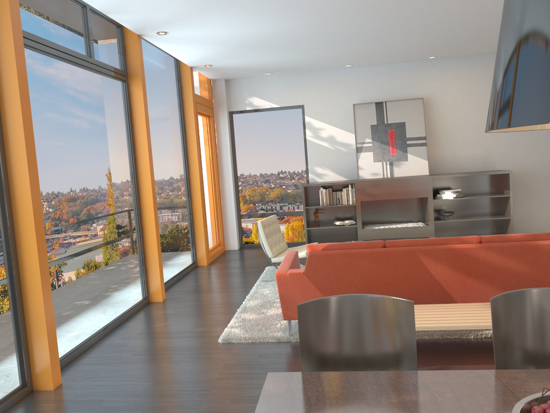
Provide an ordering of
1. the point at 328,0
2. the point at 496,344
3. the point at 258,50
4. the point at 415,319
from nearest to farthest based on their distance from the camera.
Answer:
the point at 496,344 → the point at 415,319 → the point at 328,0 → the point at 258,50

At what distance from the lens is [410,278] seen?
12.8ft

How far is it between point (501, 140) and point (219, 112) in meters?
4.99

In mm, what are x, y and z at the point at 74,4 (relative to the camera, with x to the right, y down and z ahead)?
(-1911, -1881, 4537)

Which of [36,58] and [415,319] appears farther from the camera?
[36,58]

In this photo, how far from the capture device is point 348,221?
26.9ft

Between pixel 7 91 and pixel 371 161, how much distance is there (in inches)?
238

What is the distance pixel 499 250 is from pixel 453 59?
5.46 metres

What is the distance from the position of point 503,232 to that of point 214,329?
5722 millimetres

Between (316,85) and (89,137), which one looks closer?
(89,137)

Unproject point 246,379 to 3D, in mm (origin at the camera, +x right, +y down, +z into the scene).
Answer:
(-210, 1298, 3485)

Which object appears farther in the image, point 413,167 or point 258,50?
point 413,167

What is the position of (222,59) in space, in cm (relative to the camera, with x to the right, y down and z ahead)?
(-79, -212, 707)

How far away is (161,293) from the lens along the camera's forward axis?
573 cm

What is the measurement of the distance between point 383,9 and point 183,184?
152 inches

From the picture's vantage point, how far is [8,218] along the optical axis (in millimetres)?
3415

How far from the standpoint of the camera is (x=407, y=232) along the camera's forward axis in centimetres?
794

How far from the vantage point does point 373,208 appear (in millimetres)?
7996

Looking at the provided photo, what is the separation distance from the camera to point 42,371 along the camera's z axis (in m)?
3.55

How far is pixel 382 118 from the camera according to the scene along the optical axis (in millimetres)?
8307

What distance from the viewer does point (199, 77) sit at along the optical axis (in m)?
8.28

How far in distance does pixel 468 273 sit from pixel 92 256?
3400 mm

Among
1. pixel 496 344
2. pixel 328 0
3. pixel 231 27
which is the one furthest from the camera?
pixel 231 27
